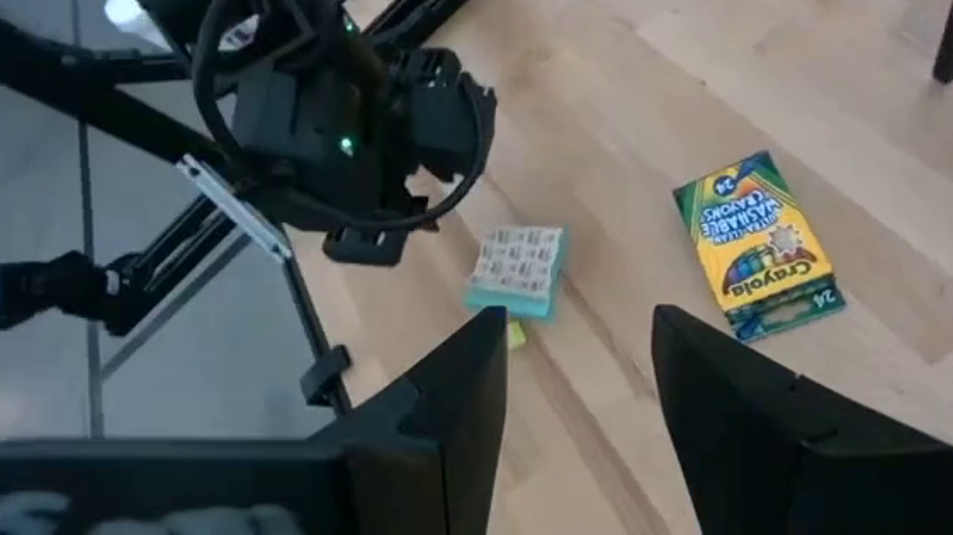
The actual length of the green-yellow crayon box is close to 12 centimeters.
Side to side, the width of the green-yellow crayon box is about 7 centimeters.
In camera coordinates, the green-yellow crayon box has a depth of 36 centimeters.
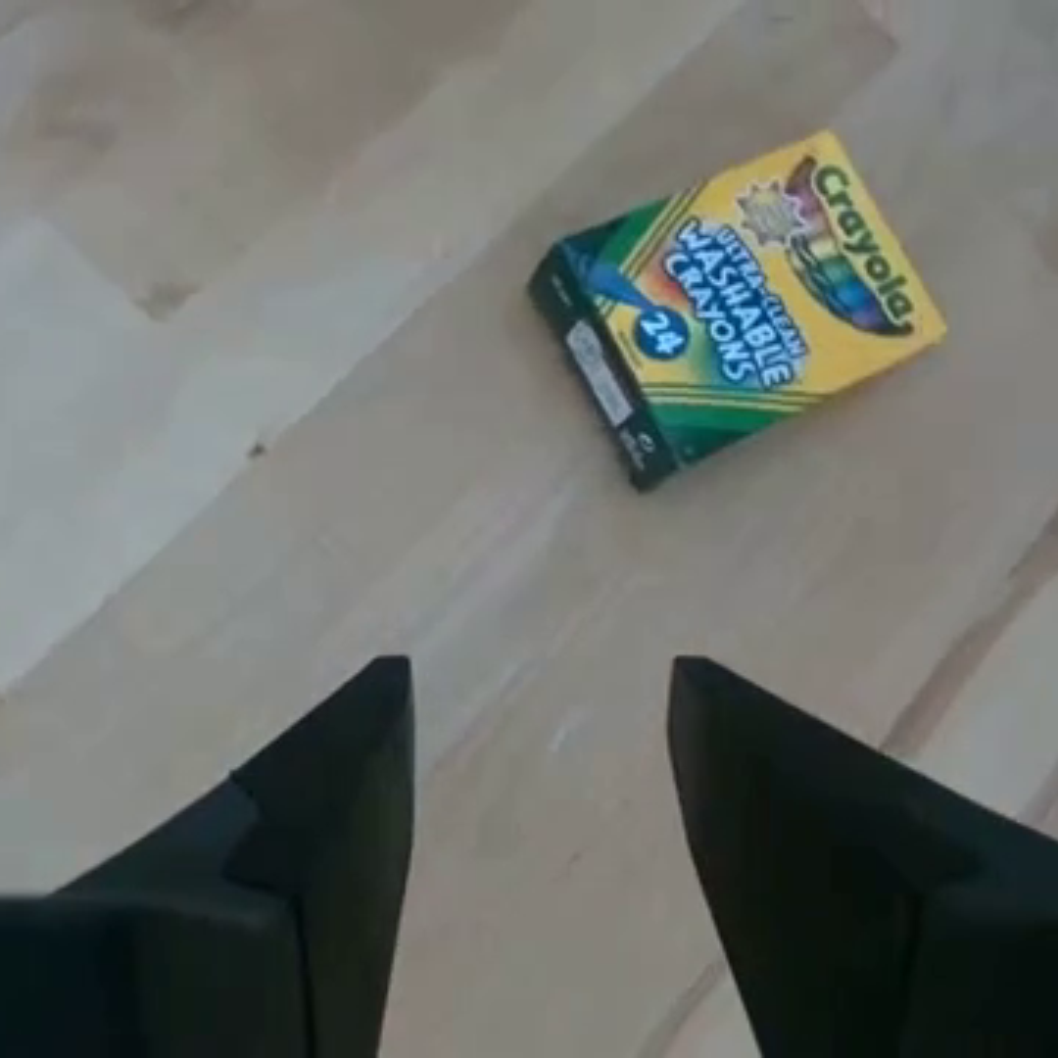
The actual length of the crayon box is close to 10 centimeters.
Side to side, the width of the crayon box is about 7 centimeters.
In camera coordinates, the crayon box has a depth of 26 centimeters.
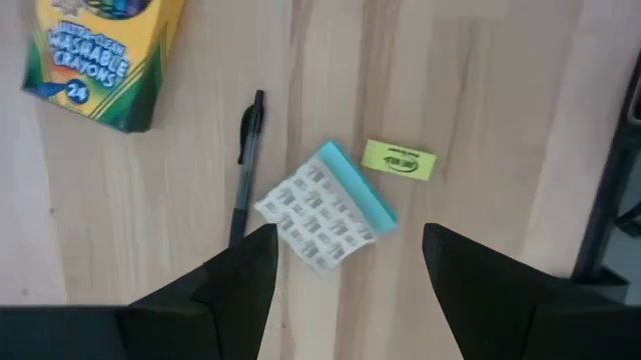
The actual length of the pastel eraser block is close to 5 centimeters.
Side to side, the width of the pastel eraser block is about 2 centimeters.
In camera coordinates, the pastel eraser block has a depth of 23 centimeters.
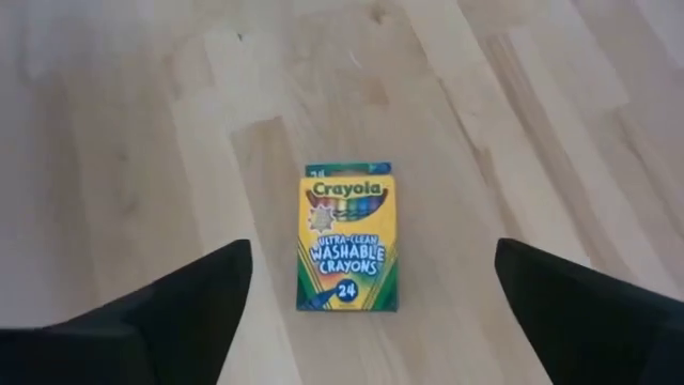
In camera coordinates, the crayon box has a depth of 25 centimeters.
